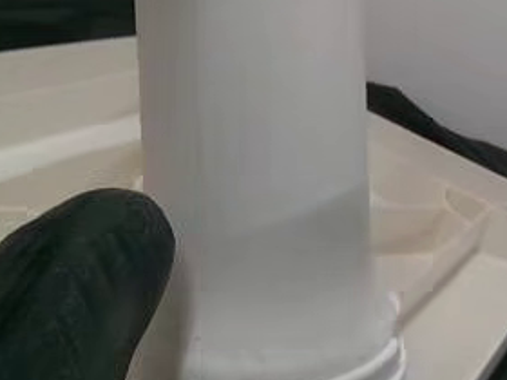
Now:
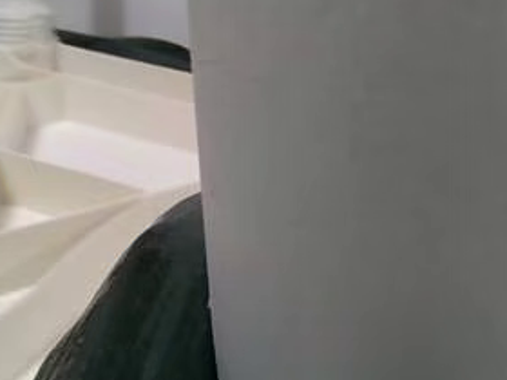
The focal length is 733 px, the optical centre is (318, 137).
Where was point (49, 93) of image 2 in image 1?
hidden
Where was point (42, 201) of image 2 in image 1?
hidden
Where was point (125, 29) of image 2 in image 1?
hidden
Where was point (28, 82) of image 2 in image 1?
hidden
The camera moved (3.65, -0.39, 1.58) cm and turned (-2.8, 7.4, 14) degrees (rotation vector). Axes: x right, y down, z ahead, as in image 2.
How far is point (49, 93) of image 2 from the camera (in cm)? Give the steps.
In image 1: hidden, so can't triangulate
Depth by eye ≈ 50.9 cm
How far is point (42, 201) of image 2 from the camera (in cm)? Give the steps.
In image 1: hidden, so can't triangulate
Depth by eye ≈ 37.8 cm
